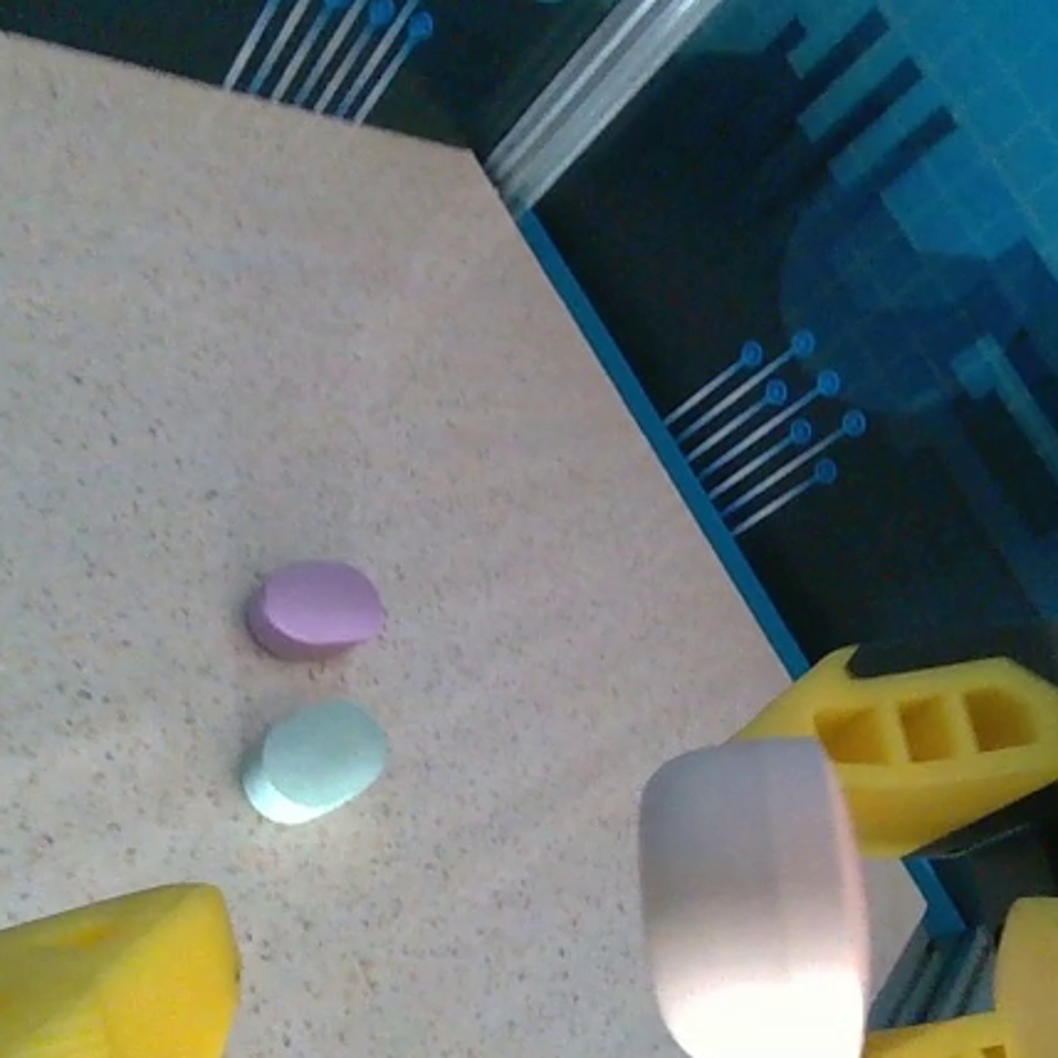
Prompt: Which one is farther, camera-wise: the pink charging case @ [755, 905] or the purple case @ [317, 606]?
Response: the purple case

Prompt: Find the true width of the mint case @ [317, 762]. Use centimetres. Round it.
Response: roughly 4 centimetres

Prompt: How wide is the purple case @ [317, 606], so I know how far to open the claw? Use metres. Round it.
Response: roughly 0.06 metres

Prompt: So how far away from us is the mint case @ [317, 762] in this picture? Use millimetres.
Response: roughly 384 millimetres

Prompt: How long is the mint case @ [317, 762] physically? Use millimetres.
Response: roughly 60 millimetres

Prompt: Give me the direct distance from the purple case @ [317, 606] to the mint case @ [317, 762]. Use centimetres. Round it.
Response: roughly 7 centimetres

